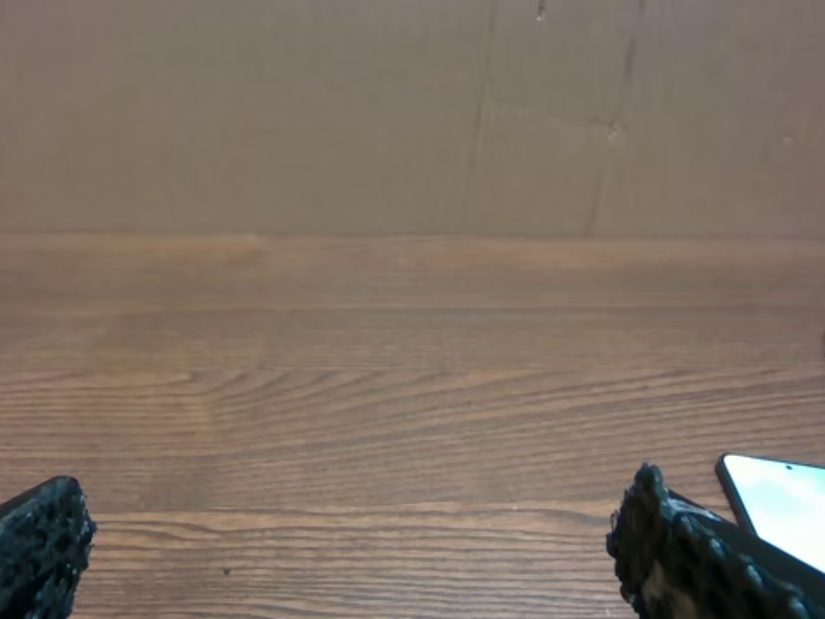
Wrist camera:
The horizontal and vertical correction to target the phone @ <805, 506> is 0.243 m to the right and 0.157 m down.
In camera coordinates, the phone @ <805, 506> has a depth of 0.302 m.
